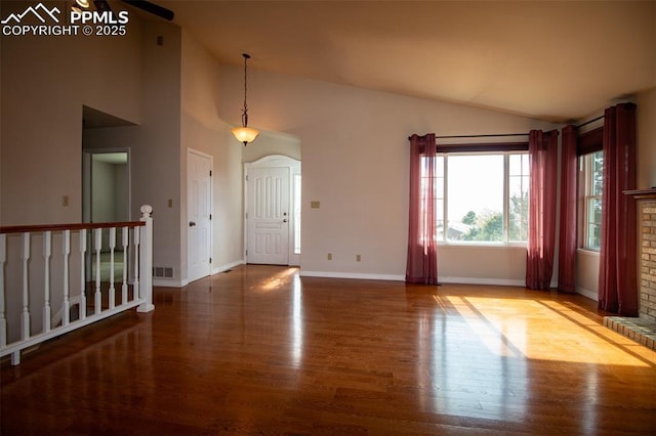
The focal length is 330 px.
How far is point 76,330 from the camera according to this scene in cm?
318

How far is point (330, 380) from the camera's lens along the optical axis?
2246 millimetres

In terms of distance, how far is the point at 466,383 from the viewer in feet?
7.27

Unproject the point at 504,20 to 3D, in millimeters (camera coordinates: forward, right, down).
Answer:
(2887, 1539, -1717)

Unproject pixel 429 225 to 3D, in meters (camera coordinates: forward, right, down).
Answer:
(5.18, 1.59, 0.12)

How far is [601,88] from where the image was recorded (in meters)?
3.62

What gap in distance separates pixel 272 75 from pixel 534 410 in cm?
570

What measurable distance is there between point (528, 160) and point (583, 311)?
7.56ft

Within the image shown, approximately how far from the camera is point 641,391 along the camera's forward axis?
2.13 metres

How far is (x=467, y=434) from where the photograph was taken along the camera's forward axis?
1.71 metres

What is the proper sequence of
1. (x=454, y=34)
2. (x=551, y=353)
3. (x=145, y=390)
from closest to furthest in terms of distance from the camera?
1. (x=145, y=390)
2. (x=551, y=353)
3. (x=454, y=34)

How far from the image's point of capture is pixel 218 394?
6.79ft

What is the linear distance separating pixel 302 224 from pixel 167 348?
3.29m

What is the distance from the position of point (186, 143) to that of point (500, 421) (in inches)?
198

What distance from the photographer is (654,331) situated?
119 inches

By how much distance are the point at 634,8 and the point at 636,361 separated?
2.69m

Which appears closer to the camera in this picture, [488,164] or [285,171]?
[488,164]

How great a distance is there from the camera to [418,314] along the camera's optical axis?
3.67m

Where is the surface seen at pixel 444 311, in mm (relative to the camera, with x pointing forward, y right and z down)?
(3787, 1329, 1071)

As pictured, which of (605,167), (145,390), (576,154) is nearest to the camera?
(145,390)

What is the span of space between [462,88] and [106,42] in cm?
485

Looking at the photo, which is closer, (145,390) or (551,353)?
(145,390)

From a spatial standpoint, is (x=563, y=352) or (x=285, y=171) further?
(x=285, y=171)
